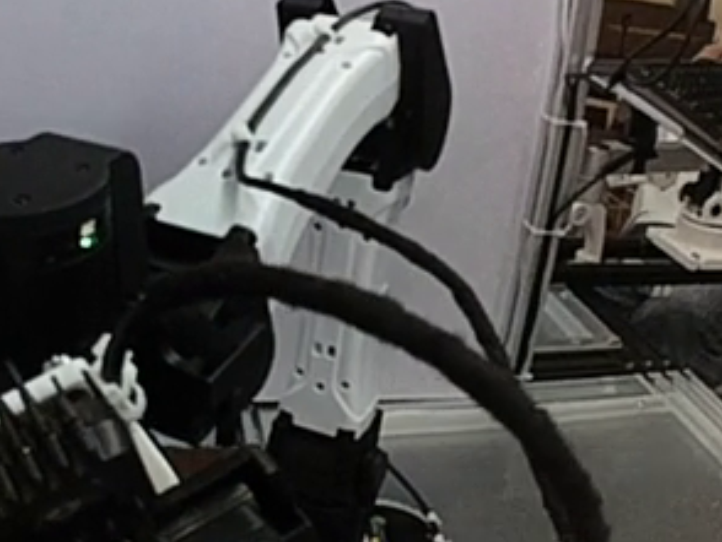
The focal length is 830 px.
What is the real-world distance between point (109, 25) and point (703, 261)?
103.7 cm

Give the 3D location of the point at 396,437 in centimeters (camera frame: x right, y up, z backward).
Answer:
(3.7, -17.3, -84.6)

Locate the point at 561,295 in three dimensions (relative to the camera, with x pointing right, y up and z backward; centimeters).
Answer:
(30.1, -3.9, -122.2)

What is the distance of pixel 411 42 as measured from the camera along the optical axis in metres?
0.443

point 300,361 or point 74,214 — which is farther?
point 300,361

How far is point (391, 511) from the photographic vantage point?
725mm

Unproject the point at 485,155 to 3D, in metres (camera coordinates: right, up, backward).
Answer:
(0.122, 0.112, -0.798)

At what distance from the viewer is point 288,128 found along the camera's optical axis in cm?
38.2

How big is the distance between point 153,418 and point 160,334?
0.114 feet

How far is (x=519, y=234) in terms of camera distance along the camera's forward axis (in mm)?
843

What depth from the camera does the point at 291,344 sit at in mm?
570

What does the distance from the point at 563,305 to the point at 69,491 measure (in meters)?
1.106

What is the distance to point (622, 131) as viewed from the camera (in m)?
0.811

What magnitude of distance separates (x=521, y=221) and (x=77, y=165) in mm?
650

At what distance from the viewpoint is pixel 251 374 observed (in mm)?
314

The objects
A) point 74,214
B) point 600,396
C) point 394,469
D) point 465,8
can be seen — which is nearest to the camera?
point 74,214

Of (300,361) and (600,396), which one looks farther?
(600,396)

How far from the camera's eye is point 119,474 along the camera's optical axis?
14.6 cm

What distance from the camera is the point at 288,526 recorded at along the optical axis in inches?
8.59

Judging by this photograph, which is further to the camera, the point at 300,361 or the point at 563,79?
the point at 563,79

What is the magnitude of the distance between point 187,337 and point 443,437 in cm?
59.9

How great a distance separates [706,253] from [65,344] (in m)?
1.277

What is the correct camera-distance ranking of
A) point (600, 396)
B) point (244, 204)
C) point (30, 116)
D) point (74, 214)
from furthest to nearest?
point (600, 396) > point (30, 116) > point (244, 204) > point (74, 214)
